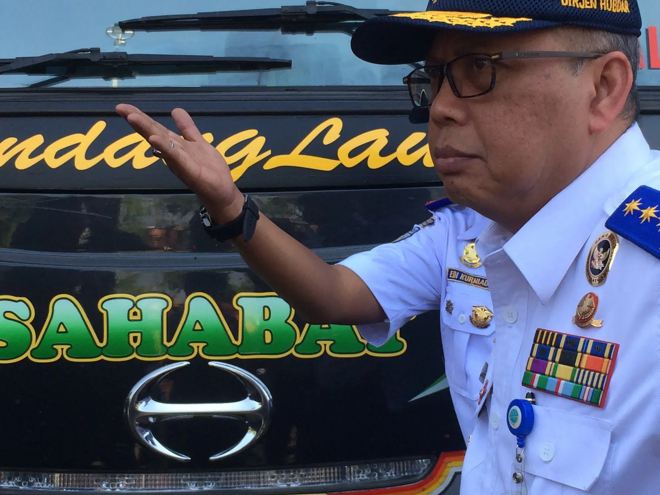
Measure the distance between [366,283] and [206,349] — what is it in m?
0.38

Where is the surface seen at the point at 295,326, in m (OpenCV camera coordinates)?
(-0.07, 0.17, 2.30)

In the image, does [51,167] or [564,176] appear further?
[51,167]

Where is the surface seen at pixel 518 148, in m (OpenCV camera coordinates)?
(0.26, -0.14, 1.50)

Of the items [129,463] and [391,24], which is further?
[129,463]

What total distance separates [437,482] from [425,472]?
3cm

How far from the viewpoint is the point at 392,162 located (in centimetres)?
238

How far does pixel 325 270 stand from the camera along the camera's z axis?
2079 millimetres

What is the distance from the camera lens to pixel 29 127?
7.58 ft

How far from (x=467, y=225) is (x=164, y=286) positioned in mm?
644

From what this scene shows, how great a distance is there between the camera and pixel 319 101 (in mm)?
2353

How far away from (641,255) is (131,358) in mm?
1274

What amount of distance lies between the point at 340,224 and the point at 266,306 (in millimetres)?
243

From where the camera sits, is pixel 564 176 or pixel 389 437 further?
pixel 389 437

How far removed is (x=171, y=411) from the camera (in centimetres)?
227

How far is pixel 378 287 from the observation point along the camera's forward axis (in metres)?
2.15

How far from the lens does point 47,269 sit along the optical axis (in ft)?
7.41

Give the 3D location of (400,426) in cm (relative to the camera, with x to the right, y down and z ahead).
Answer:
(15, 39, 236)

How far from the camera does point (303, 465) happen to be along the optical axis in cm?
235

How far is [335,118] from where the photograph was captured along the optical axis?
2.36 m

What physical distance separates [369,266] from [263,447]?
18.6 inches
